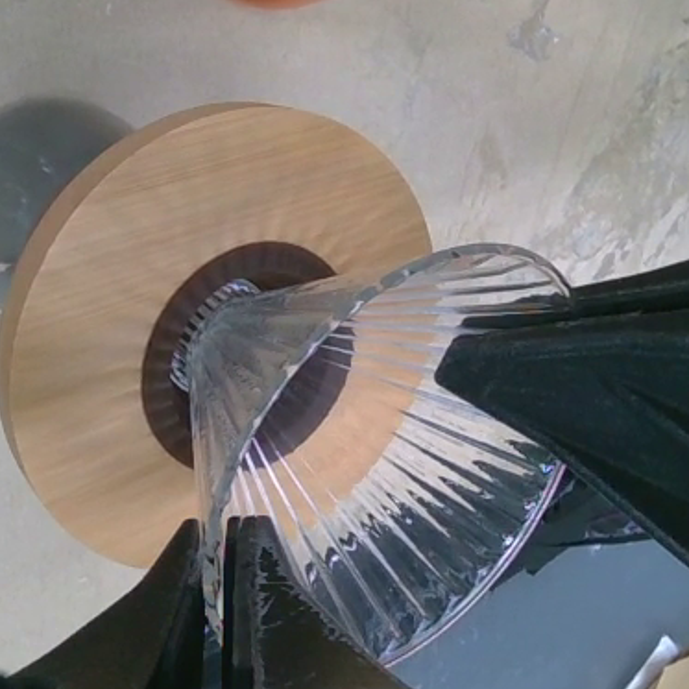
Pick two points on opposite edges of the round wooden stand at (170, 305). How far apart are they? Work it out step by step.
Actual size ≈ 10.4 cm
Edges: (25, 473), (332, 121)
Apparent size = √((332 − 25)² + (473 − 121)²) = 467 px
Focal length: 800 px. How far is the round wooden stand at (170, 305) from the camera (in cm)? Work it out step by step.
Depth = focal length × actual size ÷ apparent size = 800 × 10.4 ÷ 467 = 17.8 cm
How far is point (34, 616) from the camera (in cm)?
36.4
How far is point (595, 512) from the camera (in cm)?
59.9
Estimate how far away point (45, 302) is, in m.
0.160
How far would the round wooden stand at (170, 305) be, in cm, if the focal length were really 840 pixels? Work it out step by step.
Depth = focal length × actual size ÷ apparent size = 840 × 10.4 ÷ 467 = 18.7 cm
